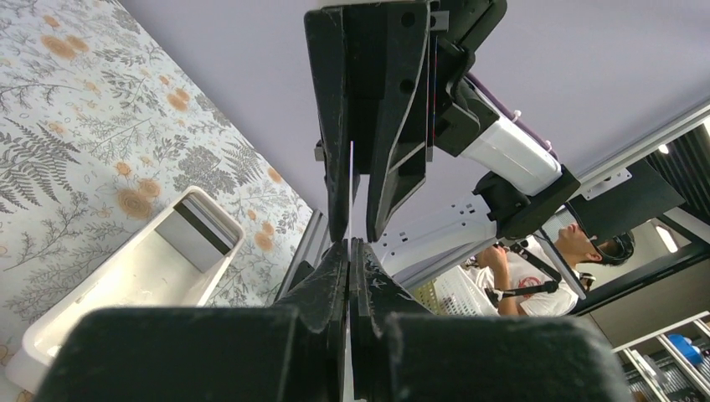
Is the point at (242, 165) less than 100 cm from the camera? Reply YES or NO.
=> YES.
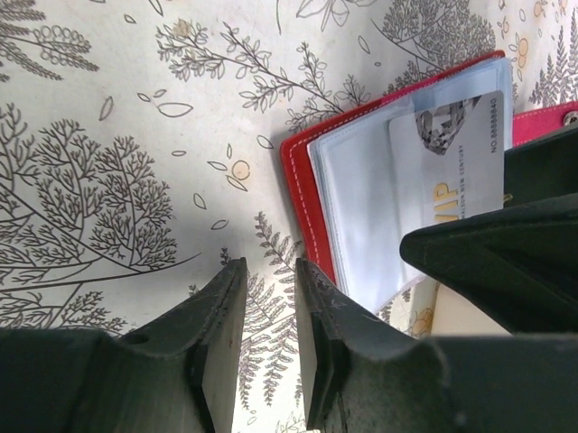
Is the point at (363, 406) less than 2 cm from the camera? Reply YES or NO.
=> NO.
